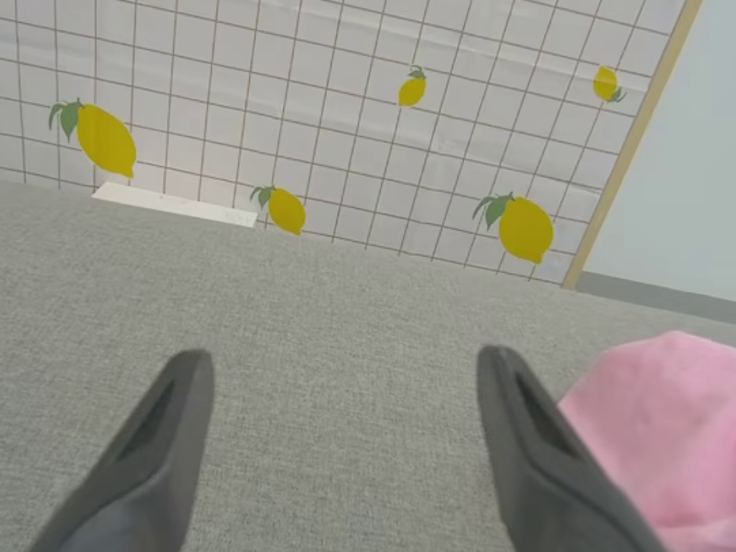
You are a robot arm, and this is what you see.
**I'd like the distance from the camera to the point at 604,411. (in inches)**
10.6in.

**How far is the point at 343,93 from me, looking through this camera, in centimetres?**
85.2cm.

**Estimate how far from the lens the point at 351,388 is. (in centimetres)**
28.5cm.

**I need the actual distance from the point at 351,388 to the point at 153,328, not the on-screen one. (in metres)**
0.093m.

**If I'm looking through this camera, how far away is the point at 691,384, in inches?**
9.8in.

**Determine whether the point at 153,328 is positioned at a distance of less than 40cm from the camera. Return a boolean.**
True

